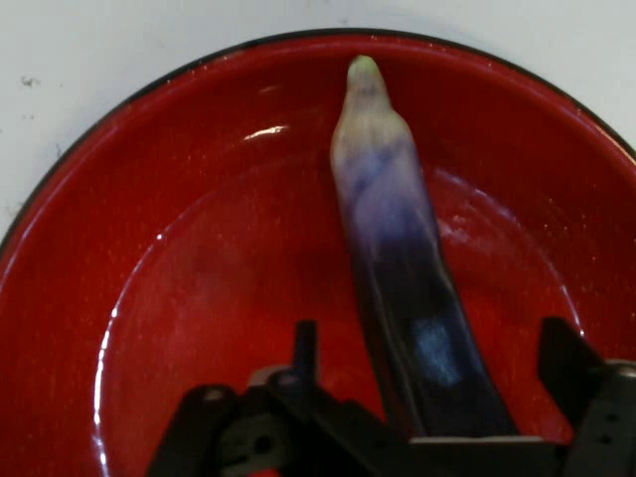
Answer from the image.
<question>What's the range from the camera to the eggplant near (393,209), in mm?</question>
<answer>The camera is 192mm from the eggplant near (393,209).</answer>
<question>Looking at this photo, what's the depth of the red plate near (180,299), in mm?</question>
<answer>Close to 223mm.</answer>
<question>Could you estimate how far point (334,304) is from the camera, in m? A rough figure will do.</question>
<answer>It's 0.22m away.</answer>
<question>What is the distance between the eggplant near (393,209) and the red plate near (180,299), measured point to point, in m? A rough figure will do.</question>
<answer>Around 0.09m.</answer>
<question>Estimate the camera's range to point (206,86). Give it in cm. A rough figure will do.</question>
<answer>Somewhere near 20cm.</answer>
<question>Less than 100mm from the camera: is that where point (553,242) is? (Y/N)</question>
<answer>N</answer>
